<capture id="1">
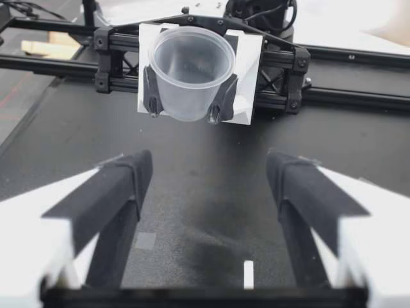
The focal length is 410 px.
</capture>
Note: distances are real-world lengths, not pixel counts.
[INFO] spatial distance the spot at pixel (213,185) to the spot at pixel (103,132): 18.4 cm
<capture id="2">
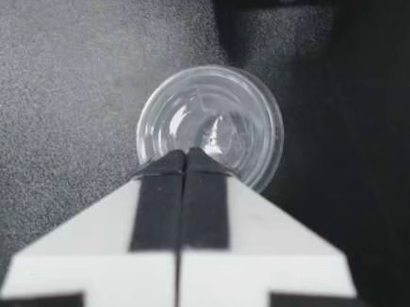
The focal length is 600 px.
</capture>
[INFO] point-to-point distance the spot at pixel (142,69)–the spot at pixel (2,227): 8.2 cm
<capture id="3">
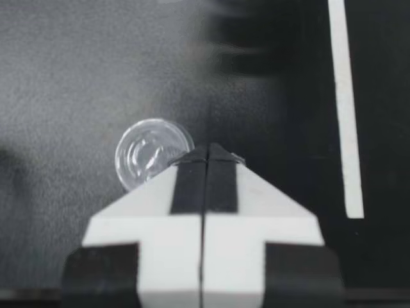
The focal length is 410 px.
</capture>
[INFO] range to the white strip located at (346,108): 24.2 cm
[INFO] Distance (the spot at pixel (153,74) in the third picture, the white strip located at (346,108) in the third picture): 12.4 cm
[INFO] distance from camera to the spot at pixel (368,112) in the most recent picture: 23.9 cm
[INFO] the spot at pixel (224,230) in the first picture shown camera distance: 44.3 cm
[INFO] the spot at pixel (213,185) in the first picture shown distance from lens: 50.2 cm
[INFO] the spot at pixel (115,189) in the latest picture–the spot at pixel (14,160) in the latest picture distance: 7.7 cm
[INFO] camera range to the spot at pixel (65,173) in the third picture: 26.7 cm
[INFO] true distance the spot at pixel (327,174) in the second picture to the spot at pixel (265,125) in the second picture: 2.6 cm
